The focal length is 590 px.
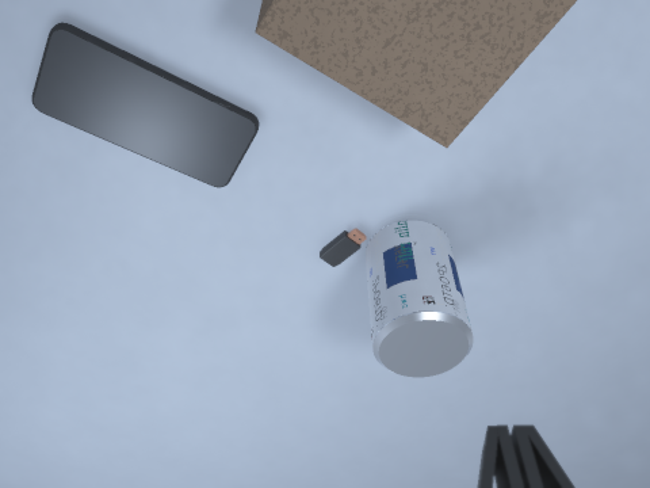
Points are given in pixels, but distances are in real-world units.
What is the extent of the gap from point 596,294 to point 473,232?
0.15 meters

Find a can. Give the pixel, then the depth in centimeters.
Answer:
[416, 300], 41.5 centimeters

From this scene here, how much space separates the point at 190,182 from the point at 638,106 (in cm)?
34.0

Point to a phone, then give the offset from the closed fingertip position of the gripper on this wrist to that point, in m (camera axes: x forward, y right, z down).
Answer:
(141, 107), offset (0.307, -0.159, -0.129)

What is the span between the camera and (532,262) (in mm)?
520

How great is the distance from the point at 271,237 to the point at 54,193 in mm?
171

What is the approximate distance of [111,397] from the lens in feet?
2.13

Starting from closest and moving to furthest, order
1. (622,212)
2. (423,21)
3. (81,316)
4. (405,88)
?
1. (423,21)
2. (405,88)
3. (622,212)
4. (81,316)

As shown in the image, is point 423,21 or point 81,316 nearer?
point 423,21

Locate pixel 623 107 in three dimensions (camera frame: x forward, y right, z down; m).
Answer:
(0.420, 0.218, -0.099)

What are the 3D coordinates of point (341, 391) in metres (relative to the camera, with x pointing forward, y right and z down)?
(0.646, 0.019, 0.161)

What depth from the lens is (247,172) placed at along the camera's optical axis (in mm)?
458

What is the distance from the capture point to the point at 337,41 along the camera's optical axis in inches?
12.45

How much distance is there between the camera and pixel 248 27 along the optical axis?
384mm

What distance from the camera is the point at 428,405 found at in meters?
0.67

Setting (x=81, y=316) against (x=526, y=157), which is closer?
(x=526, y=157)

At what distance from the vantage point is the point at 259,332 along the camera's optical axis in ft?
1.91

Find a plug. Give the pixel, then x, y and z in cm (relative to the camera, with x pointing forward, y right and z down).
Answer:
(341,247), at (49.6, 1.4, 0.3)

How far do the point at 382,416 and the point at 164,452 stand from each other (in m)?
0.27

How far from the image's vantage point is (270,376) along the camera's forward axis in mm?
627
